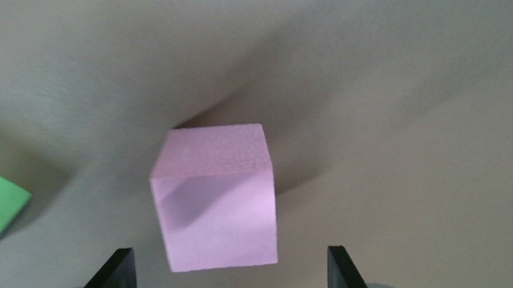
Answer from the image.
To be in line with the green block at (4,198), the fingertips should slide 15.0 cm to the left.
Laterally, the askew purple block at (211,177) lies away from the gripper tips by 0.8 cm to the left.
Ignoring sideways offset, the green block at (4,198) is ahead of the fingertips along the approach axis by 4.9 cm.
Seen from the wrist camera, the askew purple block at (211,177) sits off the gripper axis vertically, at 4.1 cm up.
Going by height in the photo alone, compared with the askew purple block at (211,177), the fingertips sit lower.
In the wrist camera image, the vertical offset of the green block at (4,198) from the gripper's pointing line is 1.1 cm up.
